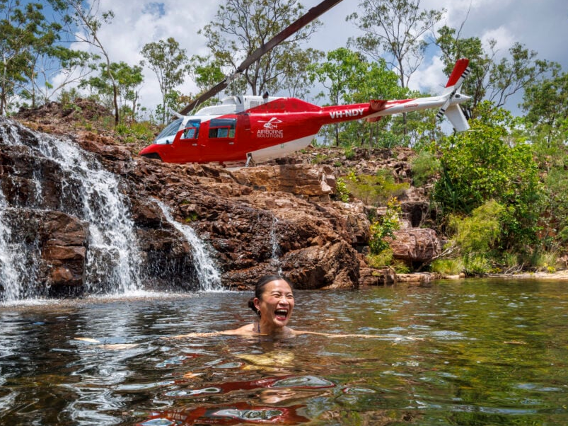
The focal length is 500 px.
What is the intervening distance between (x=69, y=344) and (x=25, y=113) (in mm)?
34001

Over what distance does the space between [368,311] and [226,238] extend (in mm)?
6618

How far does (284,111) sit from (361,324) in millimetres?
13670

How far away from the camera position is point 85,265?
10.4m

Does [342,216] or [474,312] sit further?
[342,216]

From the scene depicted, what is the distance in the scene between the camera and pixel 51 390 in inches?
112

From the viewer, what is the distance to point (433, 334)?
4.85 m

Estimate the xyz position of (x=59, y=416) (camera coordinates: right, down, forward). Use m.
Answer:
(-1.02, 0.93, 2.33)

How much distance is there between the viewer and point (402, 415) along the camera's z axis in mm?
2233

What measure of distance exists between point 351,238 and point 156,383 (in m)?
13.5

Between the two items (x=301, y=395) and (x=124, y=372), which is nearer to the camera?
(x=301, y=395)

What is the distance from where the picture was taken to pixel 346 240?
14.9 meters

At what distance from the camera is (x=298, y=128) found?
1834 cm

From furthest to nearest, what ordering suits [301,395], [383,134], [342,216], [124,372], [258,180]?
[383,134]
[258,180]
[342,216]
[124,372]
[301,395]

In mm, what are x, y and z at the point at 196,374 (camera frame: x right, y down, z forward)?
(-547, 1013, 3168)

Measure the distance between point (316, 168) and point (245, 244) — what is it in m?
7.51

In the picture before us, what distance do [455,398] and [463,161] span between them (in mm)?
22096

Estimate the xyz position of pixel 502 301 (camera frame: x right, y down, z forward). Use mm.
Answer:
(3687, 1497, 8285)

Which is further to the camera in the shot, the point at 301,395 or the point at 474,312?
the point at 474,312

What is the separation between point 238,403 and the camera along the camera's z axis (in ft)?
8.05

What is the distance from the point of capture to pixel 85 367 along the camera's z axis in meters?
3.47

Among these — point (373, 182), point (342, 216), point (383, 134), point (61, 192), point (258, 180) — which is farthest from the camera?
point (383, 134)

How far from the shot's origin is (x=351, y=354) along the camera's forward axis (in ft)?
12.4
